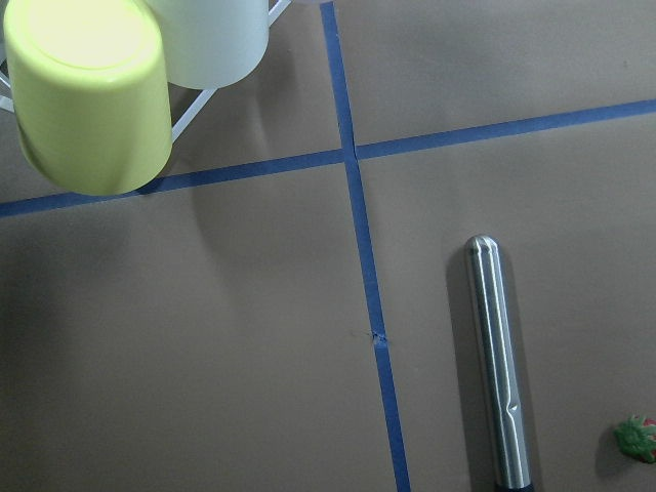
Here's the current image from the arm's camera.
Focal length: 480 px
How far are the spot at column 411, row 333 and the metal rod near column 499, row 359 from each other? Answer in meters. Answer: 0.061 metres
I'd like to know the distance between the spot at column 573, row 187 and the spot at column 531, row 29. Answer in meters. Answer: 0.116 metres
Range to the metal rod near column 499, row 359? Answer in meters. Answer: 0.324 metres
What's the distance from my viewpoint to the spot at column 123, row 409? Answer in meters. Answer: 0.338 metres
